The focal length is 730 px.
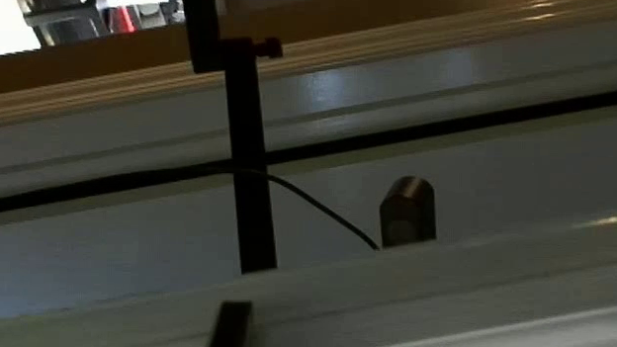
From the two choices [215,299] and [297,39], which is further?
[297,39]

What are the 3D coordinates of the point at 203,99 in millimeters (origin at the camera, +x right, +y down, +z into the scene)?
(-186, -130, 1306)

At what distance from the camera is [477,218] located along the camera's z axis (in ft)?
5.19

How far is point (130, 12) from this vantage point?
4.27 m

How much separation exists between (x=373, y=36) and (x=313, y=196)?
0.34 metres

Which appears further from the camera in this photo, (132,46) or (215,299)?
(132,46)

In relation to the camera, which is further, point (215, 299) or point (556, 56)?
point (556, 56)

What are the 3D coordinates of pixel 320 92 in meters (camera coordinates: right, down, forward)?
(0.023, -0.146, 1.337)

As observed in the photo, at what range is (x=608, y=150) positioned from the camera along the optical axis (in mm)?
1503

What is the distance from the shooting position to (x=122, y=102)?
1286 mm

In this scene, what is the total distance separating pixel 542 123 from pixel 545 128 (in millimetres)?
12

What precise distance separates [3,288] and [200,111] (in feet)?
1.92

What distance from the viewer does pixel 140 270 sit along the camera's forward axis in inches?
60.09

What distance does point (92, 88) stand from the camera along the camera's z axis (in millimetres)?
1311

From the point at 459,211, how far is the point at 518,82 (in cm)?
31.4

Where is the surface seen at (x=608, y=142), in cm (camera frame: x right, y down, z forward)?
(61.4, -6.1, 148.6)

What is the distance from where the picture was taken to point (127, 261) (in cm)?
150.3

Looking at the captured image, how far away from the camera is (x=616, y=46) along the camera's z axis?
136.2cm

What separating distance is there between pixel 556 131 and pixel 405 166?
0.31m

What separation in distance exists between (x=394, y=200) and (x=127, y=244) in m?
1.09

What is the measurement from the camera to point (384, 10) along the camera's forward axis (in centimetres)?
138.7
